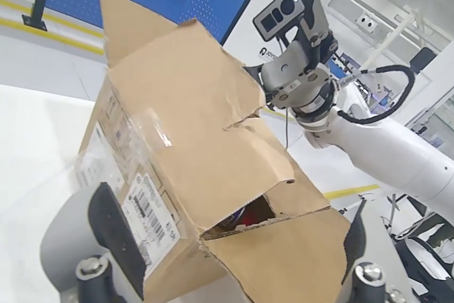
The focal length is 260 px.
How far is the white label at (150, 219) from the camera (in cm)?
25.4
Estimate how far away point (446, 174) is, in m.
0.356
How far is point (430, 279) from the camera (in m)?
2.349
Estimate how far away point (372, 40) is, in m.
5.408
